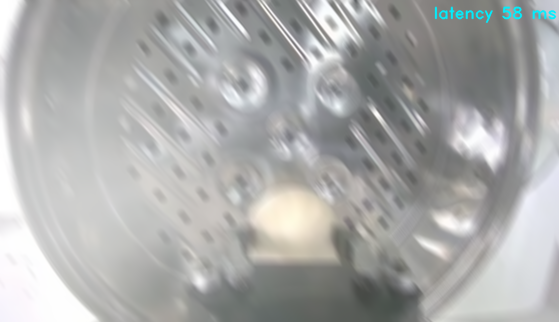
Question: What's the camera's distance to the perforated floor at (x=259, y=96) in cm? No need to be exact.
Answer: 22 centimeters

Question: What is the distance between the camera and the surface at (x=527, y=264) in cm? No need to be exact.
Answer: 52 centimeters

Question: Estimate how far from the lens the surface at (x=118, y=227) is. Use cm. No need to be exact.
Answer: 20 centimeters

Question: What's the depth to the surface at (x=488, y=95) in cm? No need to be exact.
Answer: 22 centimeters

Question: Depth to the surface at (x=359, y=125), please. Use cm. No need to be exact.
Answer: 24 centimeters

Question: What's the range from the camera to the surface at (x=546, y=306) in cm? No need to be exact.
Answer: 55 centimeters

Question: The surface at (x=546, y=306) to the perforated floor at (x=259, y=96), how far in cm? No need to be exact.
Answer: 69 centimeters

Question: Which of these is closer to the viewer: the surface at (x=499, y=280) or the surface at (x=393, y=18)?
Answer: The surface at (x=393, y=18)

